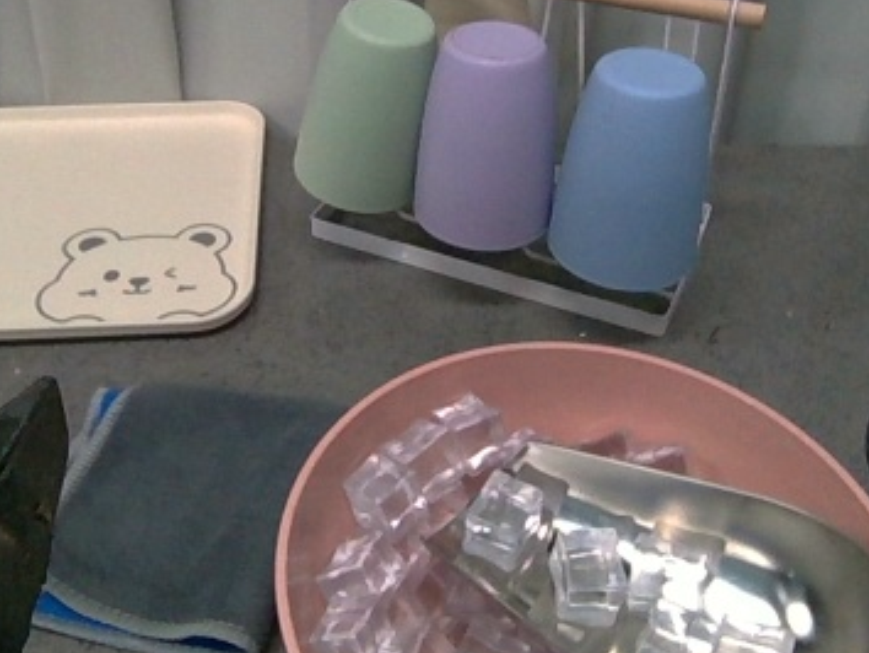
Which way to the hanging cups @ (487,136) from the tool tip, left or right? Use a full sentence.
To line up with the hanging cups @ (487,136), the gripper must shift right.
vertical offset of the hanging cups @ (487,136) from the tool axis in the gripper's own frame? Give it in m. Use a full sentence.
The up/down move of the end effector in its own frame that lines it up with the hanging cups @ (487,136) is 0.159 metres down.
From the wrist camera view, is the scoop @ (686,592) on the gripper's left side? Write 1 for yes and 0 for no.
0
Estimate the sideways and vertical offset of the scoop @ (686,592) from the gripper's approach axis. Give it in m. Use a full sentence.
Aligning the claw with the scoop @ (686,592) in the gripper frame takes 0.094 metres right and 0.199 metres down.
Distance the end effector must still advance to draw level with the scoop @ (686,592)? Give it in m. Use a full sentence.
The approach-axis offset between the TCP and the scoop @ (686,592) is 0.128 metres.
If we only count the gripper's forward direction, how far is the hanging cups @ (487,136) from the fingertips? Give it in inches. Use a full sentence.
The approach-axis offset between the TCP and the hanging cups @ (487,136) is 14.5 inches.
